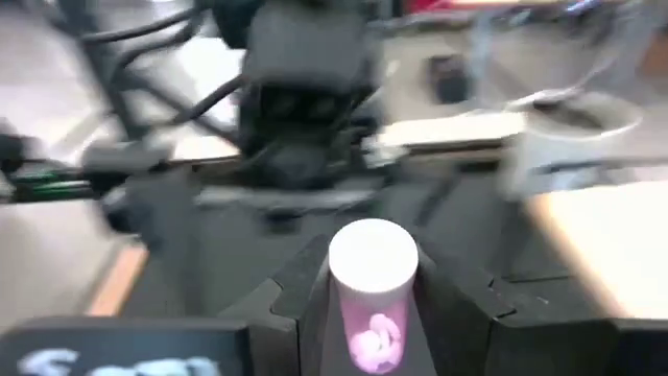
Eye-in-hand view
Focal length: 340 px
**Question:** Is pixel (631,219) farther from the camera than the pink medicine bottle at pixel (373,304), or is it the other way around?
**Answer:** pixel (631,219)

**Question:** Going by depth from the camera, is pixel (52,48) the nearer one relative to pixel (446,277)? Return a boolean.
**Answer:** false

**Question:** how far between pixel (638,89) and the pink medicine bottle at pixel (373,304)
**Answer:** 11.7 ft

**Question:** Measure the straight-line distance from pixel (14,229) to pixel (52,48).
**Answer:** 16.2 ft

